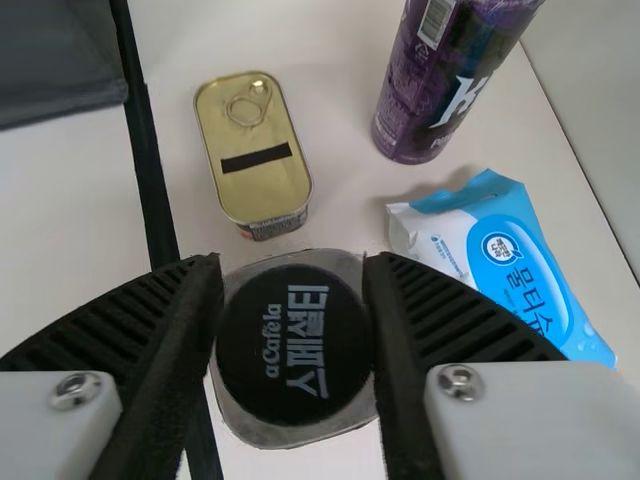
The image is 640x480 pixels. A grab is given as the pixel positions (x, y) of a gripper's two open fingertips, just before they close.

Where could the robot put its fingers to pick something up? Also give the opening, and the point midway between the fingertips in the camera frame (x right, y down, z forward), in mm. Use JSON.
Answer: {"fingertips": [[200, 180], [312, 149]], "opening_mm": 79, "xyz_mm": [-44, -51, 269]}

